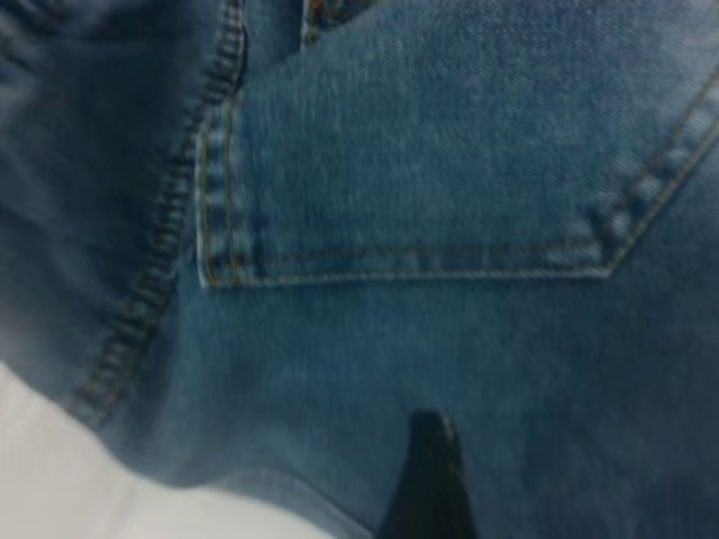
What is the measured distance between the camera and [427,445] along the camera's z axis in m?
0.110

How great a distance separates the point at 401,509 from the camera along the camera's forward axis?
93 millimetres

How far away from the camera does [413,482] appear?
0.325ft

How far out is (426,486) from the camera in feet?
0.318
